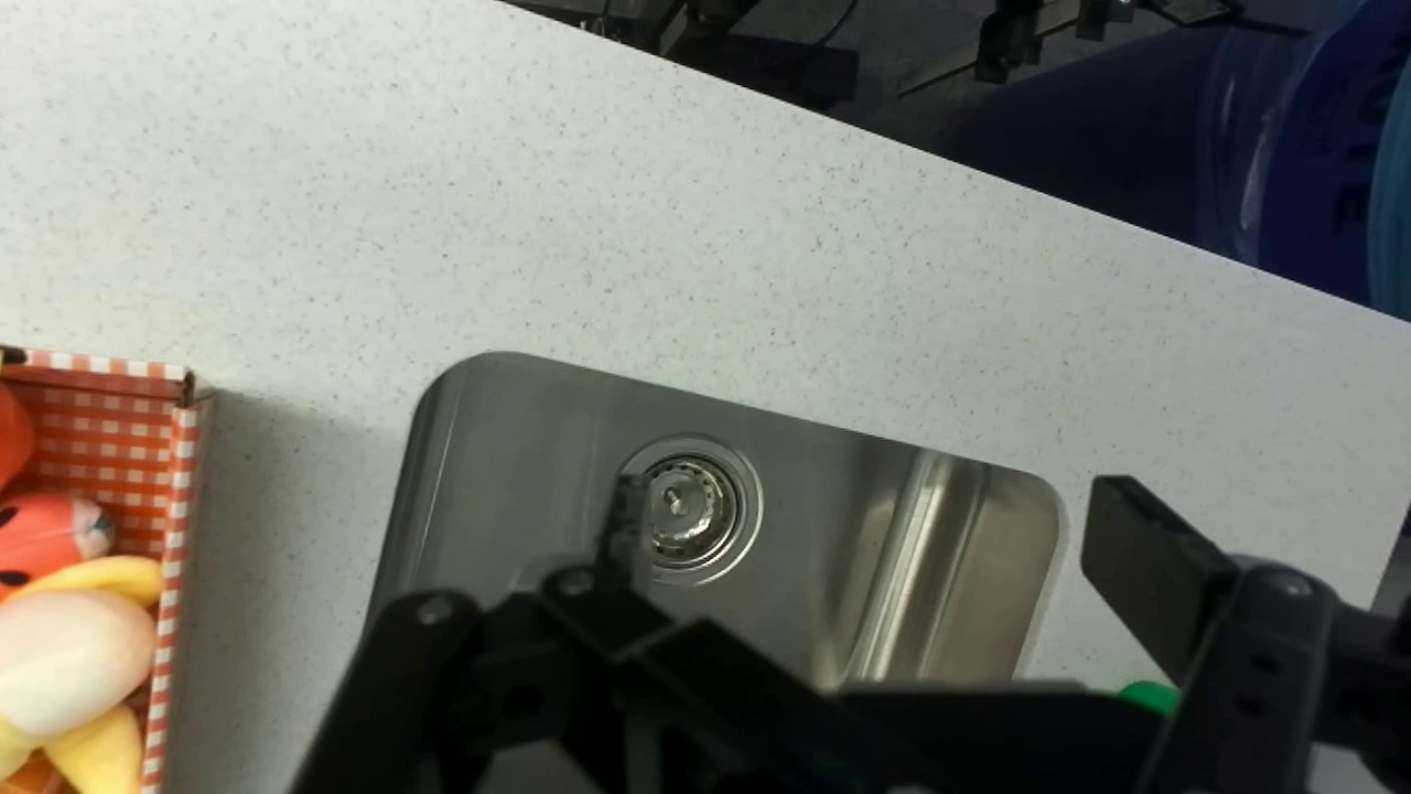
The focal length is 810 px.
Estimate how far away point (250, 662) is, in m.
0.390
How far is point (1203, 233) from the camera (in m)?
0.774
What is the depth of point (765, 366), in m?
0.428
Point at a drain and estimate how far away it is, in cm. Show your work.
Pixel: (702, 481)
Endpoints: (679, 437), (719, 574)
Apparent span = sqrt((719 - 679)^2 + (574 - 437)^2) = 143 px
Real span ≈ 11.3 cm
Distance from the camera = focal length * real span / apparent span = 810 * 11.3 / 143 = 64.0 cm
